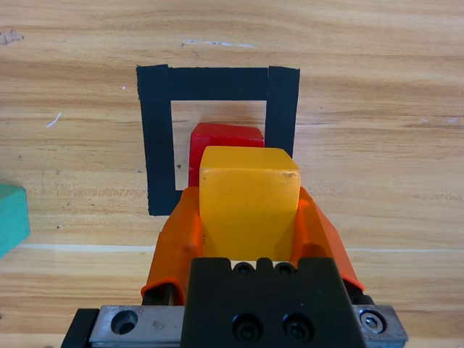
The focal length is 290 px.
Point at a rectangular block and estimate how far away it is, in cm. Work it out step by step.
Location: (249, 184)
Opposite edges: (200, 202), (296, 205)
Apparent size = √((296 − 200)² + (205 − 202)²) = 96 px
Real size ≈ 4.2 cm
Distance from the camera = focal length × real size ÷ apparent size = 290 × 4.2 ÷ 96 = 12.7 cm
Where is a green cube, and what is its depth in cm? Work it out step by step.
Location: (13, 201)
Opposite edges: (14, 186), (14, 246)
Apparent size = 246 − 186 = 60 px
Real size ≈ 4.3 cm
Distance from the camera = focal length × real size ÷ apparent size = 290 × 4.3 ÷ 60 = 20.8 cm
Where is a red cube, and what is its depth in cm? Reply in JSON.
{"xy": [206, 134], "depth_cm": 16.0}
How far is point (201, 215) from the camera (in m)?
0.12
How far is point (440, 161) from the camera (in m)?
0.20
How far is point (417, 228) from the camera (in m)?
0.21
